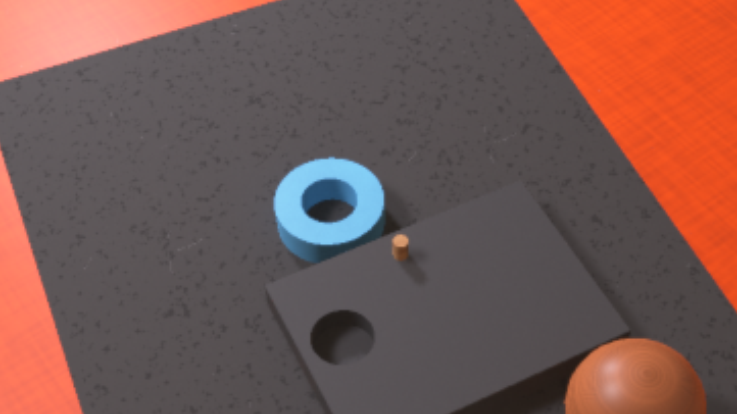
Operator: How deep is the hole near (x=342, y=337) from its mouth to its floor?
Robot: 1.5 cm
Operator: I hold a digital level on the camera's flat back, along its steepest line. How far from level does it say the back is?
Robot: 38 deg
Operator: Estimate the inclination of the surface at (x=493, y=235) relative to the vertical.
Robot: 90 deg
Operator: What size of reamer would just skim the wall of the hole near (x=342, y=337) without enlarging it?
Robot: 3.3 cm
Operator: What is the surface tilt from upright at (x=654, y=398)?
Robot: 69 deg
